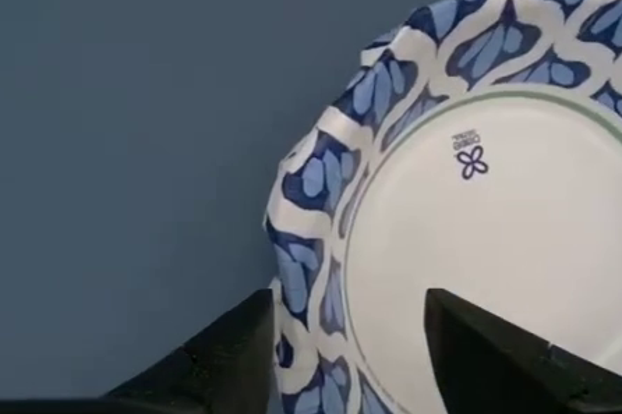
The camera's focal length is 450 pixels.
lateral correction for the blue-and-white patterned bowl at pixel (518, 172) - 6 cm to the right
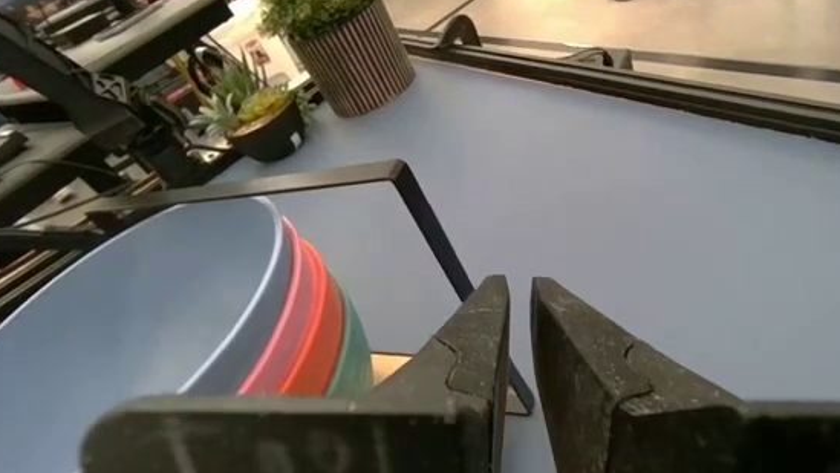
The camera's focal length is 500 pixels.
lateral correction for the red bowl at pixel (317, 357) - 7 cm to the left
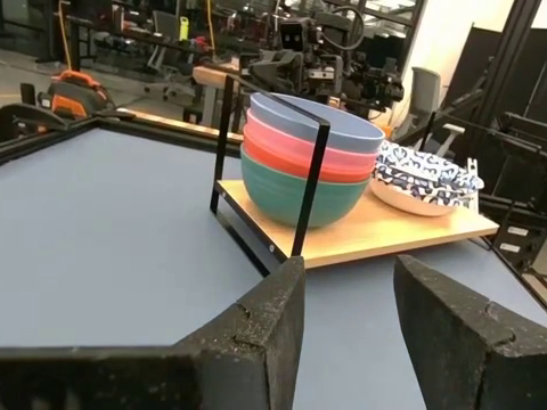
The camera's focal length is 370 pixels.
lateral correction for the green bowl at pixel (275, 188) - 5 cm to the left
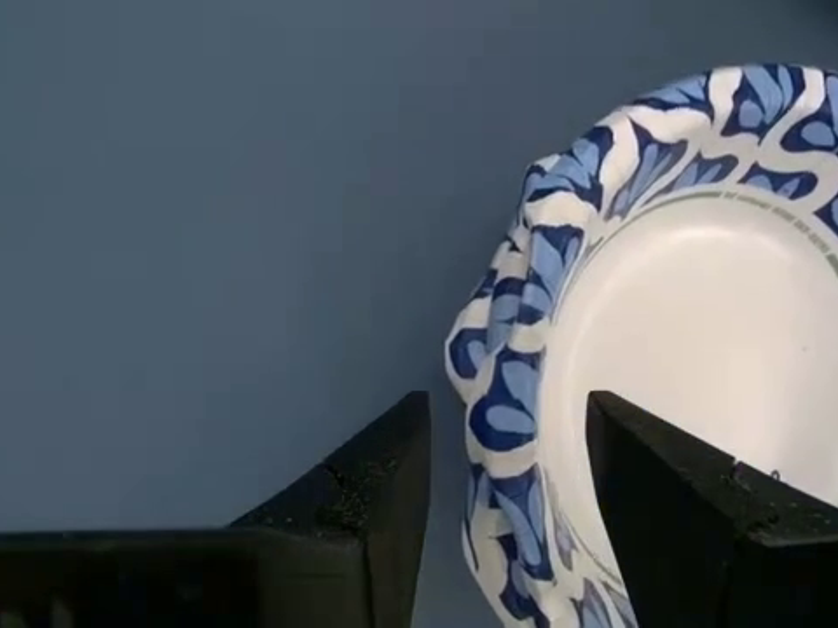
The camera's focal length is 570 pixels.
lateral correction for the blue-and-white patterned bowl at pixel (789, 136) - 8 cm to the right
